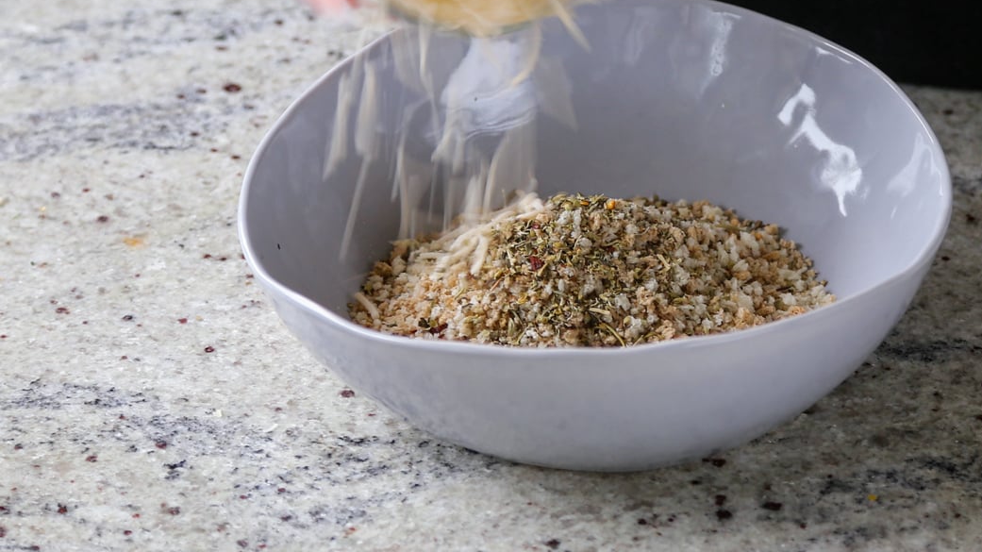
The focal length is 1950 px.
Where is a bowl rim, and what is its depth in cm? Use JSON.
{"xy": [593, 351], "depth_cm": 55.9}
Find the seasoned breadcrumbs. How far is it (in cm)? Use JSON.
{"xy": [590, 276], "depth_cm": 64.7}
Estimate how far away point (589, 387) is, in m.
0.57
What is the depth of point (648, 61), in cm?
76.1
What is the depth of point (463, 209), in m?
0.74
